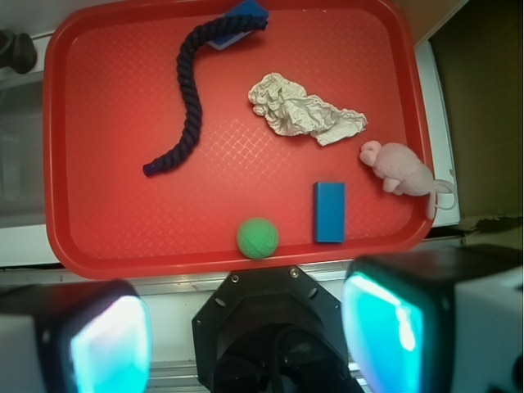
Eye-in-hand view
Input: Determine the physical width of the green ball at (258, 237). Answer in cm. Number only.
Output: 3.9
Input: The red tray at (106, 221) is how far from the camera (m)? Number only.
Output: 0.276
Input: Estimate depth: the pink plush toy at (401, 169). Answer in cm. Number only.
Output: 25.2
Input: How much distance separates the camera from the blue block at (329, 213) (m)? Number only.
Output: 0.269
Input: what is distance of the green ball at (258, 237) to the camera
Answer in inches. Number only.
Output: 9.8
